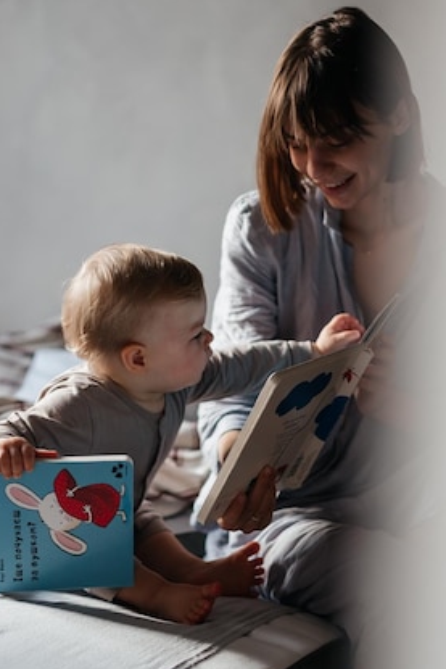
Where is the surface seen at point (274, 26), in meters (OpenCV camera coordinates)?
(0.09, -0.56, 2.02)

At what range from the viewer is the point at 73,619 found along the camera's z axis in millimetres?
1023

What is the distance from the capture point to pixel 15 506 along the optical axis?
1045 millimetres

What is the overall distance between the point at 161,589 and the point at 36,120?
140 centimetres

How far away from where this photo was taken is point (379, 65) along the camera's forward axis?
4.05 ft

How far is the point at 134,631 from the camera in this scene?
1017mm

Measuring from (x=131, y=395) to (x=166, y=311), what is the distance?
0.35 feet

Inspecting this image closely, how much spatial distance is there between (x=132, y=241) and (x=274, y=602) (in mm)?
1127

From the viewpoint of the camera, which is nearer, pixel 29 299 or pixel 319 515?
pixel 319 515

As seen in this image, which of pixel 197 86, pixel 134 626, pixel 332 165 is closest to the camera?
pixel 134 626

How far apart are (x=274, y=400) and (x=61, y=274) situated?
1.32 m

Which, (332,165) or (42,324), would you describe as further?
(42,324)

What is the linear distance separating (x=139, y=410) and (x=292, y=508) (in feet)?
0.79

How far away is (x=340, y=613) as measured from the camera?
3.79ft

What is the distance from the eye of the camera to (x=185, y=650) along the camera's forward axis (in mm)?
985

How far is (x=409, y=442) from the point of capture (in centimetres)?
130

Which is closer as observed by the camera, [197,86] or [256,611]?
[256,611]

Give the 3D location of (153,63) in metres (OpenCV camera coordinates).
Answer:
(-0.13, -0.53, 2.14)

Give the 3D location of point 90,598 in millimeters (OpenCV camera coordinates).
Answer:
(-131, 261, 1113)

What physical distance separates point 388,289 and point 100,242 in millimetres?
1030

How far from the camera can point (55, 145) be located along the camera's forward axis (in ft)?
7.42

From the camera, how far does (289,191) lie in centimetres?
133

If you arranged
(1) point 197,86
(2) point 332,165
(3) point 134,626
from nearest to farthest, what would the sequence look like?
(3) point 134,626 → (2) point 332,165 → (1) point 197,86
